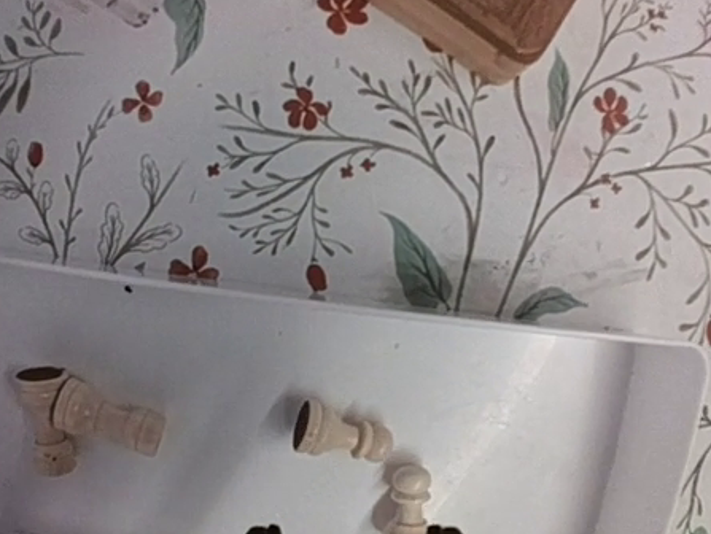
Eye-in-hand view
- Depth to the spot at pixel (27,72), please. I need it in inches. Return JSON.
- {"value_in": 5.7}
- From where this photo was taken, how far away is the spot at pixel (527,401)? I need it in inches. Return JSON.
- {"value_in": 6.4}
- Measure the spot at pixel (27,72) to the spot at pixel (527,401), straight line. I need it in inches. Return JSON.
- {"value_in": 7.6}
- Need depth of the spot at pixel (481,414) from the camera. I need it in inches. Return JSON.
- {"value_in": 6.4}
